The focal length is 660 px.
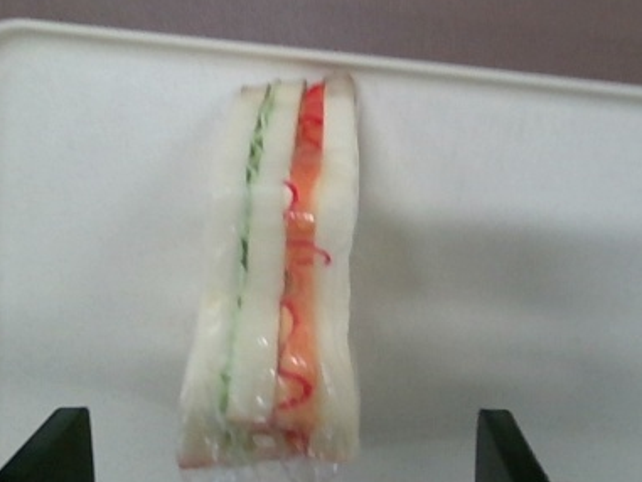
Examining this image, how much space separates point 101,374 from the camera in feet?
0.96

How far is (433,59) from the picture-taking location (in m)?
0.26

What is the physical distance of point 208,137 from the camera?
0.884ft

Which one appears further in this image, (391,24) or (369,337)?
(369,337)

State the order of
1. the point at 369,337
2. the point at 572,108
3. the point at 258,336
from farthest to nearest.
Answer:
the point at 369,337, the point at 572,108, the point at 258,336

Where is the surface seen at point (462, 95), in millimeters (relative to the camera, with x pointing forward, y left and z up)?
(259, -57, 59)

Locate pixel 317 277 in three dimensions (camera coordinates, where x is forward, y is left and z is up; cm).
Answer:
(20.7, 0.1, -1.1)

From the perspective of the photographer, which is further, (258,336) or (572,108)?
(572,108)

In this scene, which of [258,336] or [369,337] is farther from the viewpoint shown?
[369,337]

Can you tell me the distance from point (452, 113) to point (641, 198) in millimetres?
85

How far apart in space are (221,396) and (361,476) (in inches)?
4.98

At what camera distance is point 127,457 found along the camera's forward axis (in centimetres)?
29.9

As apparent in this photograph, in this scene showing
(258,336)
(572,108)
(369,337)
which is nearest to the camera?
(258,336)

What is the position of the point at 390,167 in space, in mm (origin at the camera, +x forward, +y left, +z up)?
(266, -28, 30)

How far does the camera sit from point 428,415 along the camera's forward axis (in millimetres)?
285

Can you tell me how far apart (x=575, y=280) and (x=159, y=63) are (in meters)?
0.19

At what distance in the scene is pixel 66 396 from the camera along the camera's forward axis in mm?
296

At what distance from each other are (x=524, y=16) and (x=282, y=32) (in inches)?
3.82

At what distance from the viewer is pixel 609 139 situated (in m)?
0.26

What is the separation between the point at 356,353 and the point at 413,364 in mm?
25

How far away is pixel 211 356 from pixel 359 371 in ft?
0.34

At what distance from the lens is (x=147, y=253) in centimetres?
28.1

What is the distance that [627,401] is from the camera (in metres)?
0.28
